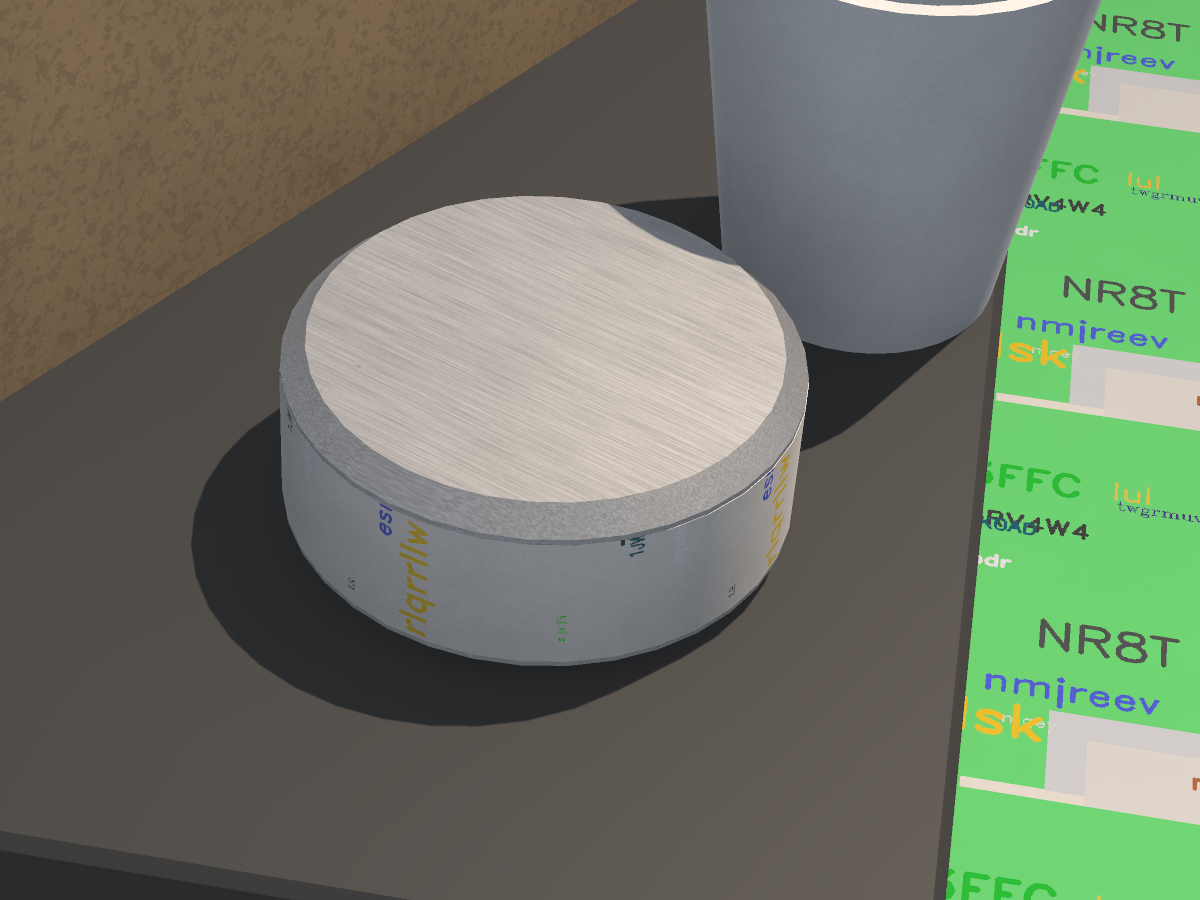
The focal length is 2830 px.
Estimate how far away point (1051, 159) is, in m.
1.84
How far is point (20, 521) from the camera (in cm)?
46.6
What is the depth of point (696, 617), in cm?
44.7
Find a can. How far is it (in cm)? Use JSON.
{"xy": [540, 430], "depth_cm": 43.7}
